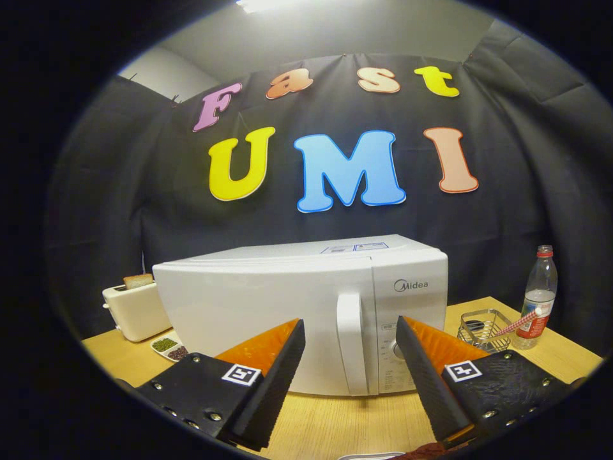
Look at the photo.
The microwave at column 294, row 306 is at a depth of 0.19 m.
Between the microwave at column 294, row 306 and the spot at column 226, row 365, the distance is 0.12 m.
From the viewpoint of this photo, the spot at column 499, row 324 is 0.19 m away.
